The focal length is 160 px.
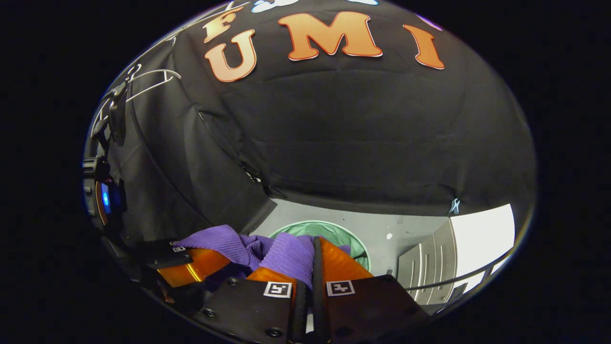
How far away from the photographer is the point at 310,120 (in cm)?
65.1

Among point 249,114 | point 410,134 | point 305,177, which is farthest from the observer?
point 305,177

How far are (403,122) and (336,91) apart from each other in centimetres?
31.7

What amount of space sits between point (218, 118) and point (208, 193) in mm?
581

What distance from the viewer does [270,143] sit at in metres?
0.814

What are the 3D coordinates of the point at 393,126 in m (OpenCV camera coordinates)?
(0.373, -0.238, 0.554)

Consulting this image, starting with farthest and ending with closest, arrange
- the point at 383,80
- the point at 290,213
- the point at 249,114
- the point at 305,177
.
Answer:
the point at 290,213, the point at 305,177, the point at 249,114, the point at 383,80

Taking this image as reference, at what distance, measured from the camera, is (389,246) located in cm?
76.4

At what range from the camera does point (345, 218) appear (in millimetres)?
1009

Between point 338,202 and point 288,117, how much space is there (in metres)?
0.703

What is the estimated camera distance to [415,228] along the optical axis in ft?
2.519

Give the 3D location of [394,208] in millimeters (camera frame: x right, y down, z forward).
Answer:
(586, 249, 885)

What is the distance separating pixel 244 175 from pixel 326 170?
616 millimetres

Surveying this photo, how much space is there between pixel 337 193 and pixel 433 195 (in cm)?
65.6

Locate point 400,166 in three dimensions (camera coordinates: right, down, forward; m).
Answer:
(0.480, -0.051, 0.683)

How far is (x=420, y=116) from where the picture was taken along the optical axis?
0.474m

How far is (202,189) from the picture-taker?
883 millimetres

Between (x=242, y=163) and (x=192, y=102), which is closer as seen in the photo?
(x=192, y=102)

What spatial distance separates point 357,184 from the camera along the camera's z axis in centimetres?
86.2

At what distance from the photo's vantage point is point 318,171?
2.873 ft

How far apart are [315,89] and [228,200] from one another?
40.32 inches

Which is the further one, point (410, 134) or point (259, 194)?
point (259, 194)
